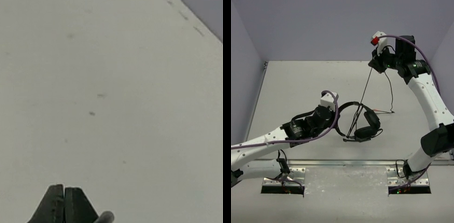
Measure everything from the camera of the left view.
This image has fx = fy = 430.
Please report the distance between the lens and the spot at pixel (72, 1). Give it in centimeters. The depth of the spot at pixel (72, 1) is 56.5 cm.
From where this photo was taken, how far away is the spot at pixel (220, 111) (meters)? The estimated depth of the spot at pixel (220, 111) from the camera is 0.553 m.
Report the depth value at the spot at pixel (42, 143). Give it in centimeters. The depth of the spot at pixel (42, 143) is 49.1 cm.
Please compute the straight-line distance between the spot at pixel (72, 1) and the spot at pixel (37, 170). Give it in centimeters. The real-world distance between the spot at pixel (72, 1) and the spot at pixel (37, 170) is approximately 23.3 cm.
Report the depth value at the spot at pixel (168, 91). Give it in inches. From where the picture was taken, the spot at pixel (168, 91) is about 21.6 in away.
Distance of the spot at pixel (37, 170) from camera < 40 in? yes
